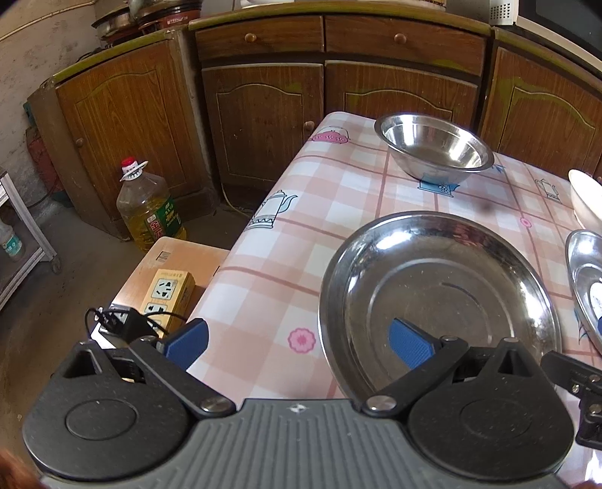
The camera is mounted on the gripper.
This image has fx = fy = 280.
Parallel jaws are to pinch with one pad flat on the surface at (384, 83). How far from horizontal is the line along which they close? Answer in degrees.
2°
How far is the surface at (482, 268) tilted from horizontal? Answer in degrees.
32°
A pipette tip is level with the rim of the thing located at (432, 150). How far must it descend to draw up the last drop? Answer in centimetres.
3.9 centimeters
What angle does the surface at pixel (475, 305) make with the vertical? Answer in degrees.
86°
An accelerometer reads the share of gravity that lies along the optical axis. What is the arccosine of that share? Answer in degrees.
44°
